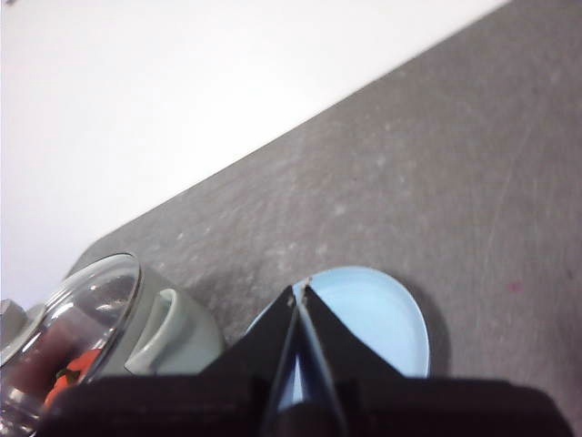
(1) Is it more than 90 centimeters from the camera to the spot at pixel (547, 46)?
Solution: no
(2) Is it more than 4 centimeters from the camera to the spot at pixel (319, 333)?
Solution: yes
(3) Is it more than 80 centimeters from the camera to the spot at pixel (461, 240)?
Solution: no
(4) Is it more than 30 centimeters from the camera to the spot at pixel (486, 201)?
Solution: yes
(5) Is it more than 50 centimeters from the camera to the spot at pixel (90, 57)?
Solution: yes
(6) Is it more than 70 centimeters from the camera to the spot at pixel (243, 292)?
Solution: no
(7) What's the distance from my viewpoint to the spot at pixel (366, 405) in cm?
Solution: Around 5.5 centimeters.
